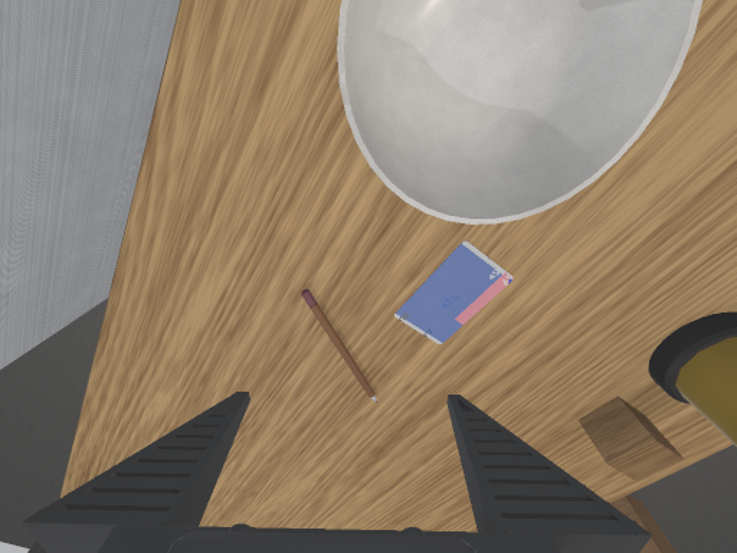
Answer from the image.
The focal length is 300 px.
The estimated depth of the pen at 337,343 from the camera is 10.3 in.
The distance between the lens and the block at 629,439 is 10.4 in.
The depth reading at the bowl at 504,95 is 6.8 in.
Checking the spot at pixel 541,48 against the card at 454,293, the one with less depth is the spot at pixel 541,48.
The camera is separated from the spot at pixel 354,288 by 9.6 in.
